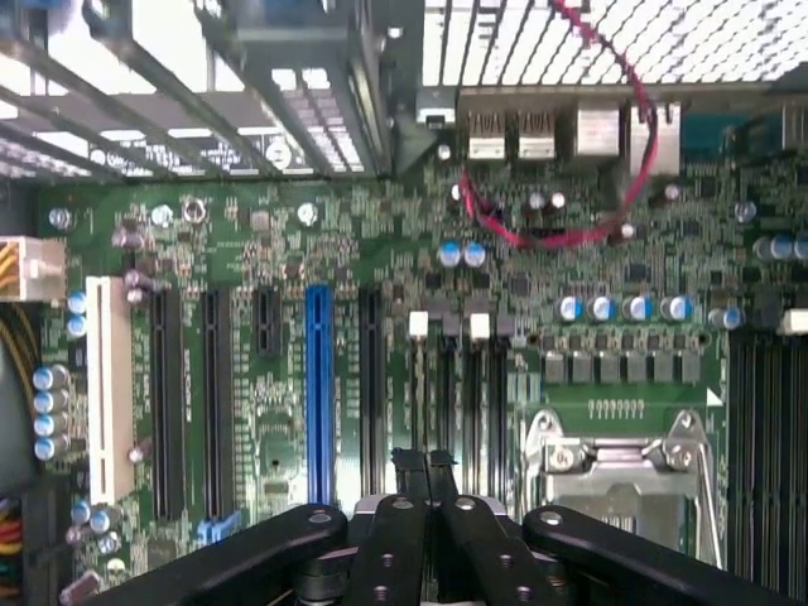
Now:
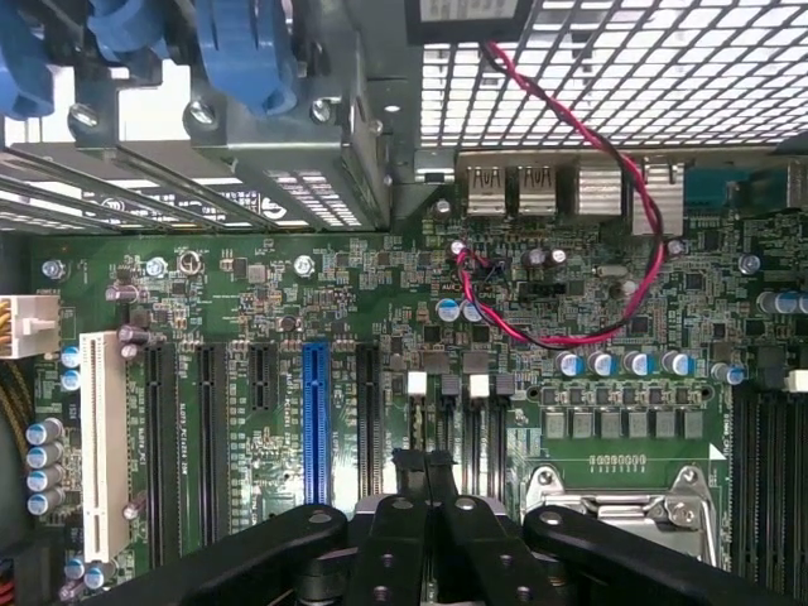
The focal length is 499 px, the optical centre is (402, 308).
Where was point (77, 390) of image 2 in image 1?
[84, 336]
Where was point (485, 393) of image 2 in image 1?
[485, 333]
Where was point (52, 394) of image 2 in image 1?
[58, 343]
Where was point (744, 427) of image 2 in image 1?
[740, 371]
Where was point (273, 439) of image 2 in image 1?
[276, 386]
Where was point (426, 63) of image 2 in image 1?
out of view
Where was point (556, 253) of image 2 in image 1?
[555, 197]
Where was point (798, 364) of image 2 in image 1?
[794, 306]
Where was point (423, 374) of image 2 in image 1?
[425, 315]
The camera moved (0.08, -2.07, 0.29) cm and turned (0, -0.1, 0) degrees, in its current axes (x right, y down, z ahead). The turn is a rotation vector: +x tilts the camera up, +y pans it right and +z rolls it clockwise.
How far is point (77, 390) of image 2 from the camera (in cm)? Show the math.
Match in image 1: (84, 336)
Lens distortion: small
With the camera's turn undone = (84, 336) rotated by (0, 0.1, 0) degrees = (85, 336)
Disparity in y = 336 - 390 = -54 px
Pixels from centre = 336 - 308 = 28 px
Depth = (focal length * move down - pixels from centre * move ahead) / disparity = (499 * (-2.07) - 28 * 0.29) / (-54) = (-1032.93 - 8.12) / (-54) = -1041.05 / (-54) = 19.3 cm
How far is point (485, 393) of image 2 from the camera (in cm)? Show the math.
Match in image 1: (485, 333)
Lens distortion: small
With the camera's turn undone = (485, 333) rotated by (0, 0.1, 0) degrees = (486, 333)
Disparity in y = 333 - 393 = -60 px
Pixels from centre = 333 - 308 = 25 px
Depth = (focal length * move down - pixels from centre * move ahead) / disparity = (499 * (-2.07) - 25 * 0.29) / (-60) = (-1032.93 - 7.25) / (-60) = -1040.18 / (-60) = 17.3 cm
